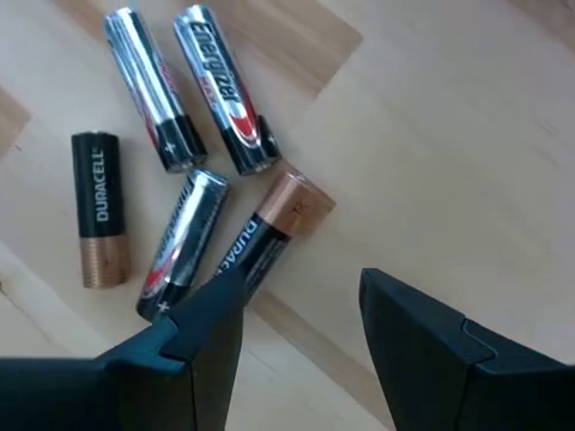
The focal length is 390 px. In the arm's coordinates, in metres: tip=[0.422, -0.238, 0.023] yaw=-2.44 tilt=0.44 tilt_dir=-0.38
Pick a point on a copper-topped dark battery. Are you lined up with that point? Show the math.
Copper-topped dark battery: pixel (297, 204)
Spot straight below the gripper: (312, 281)
Gap right in the picture ≈ -0.003 m
Gap up in the picture ≈ 0.024 m
Picture right, in the arm's axes = (cos(yaw), sin(yaw)) = (cos(-2.44), sin(-2.44)) = (-0.764, -0.645)
Picture up, in the arm's axes = (-sin(yaw), cos(yaw)) = (0.645, -0.764)
Move = gap right × picture right + gap up × picture up = -0.003 × (-0.764, -0.645) + 0.024 × (0.645, -0.764) = (0.018, -0.016) m
Goal = tip + move = (0.422, -0.238) + (0.018, -0.016) = (0.440, -0.254) m
Length of the move = √(0.018² + (-0.016)²) = 0.024 m
Lined up (within 0.02 m)? 0.024 ≥ 0.02, so no
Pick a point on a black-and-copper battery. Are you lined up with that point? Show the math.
Black-and-copper battery: pixel (106, 262)
Spot straight below the gripper: (312, 281)
Gap right in the picture ≈ -0.065 m
Gap up in the picture ≈ 0.007 m
Picture right, in the arm's axes = (cos(yaw), sin(yaw)) = (cos(-2.44), sin(-2.44)) = (-0.764, -0.645)
Picture up, in the arm's axes = (-sin(yaw), cos(yaw)) = (0.645, -0.764)
Move = gap right × picture right + gap up × picture up = -0.065 × (-0.764, -0.645) + 0.007 × (0.645, -0.764) = (0.054, 0.037) m
Goal = tip + move = (0.422, -0.238) + (0.054, 0.037) = (0.476, -0.201) m
Length of the move = √(0.054² + 0.037²) = 0.065 m
Lined up (within 0.02 m)? 0.065 ≥ 0.02, so no
